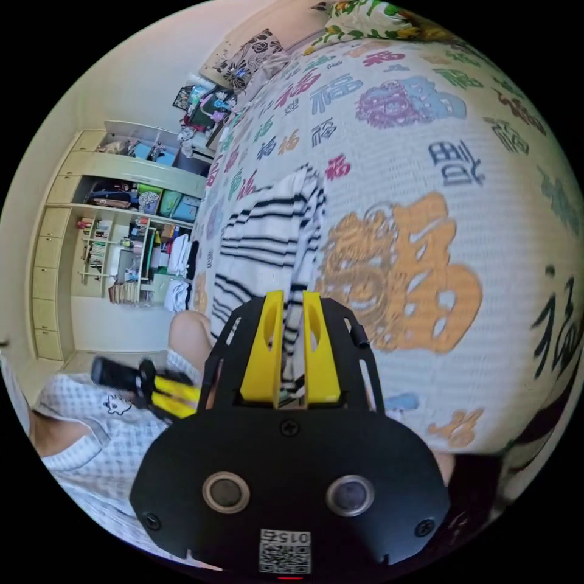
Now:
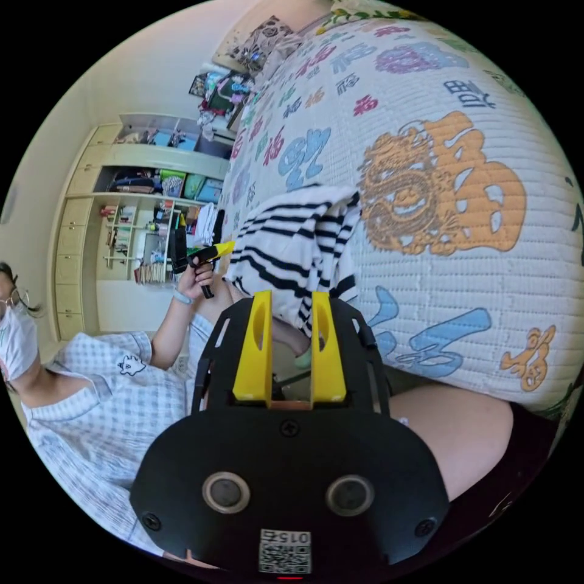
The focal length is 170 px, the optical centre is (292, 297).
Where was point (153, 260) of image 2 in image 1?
[127, 279]
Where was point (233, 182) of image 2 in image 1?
[208, 214]
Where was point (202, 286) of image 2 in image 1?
moved
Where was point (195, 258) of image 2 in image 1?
moved
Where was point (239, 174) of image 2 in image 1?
[214, 207]
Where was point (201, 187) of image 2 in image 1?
[177, 204]
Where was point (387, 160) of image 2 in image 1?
[349, 248]
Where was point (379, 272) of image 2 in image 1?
hidden
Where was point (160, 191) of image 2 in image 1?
[137, 207]
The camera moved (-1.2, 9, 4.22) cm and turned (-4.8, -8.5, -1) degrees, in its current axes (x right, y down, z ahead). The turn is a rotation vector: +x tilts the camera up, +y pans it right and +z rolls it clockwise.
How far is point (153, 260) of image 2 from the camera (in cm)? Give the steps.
Match in image 1: (127, 279)
Lens distortion: too large to triangulate
Depth by eye: about 215.6 cm
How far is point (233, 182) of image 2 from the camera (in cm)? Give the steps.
Match in image 1: (208, 214)
Lens distortion: too large to triangulate
Depth by eye: about 70.1 cm
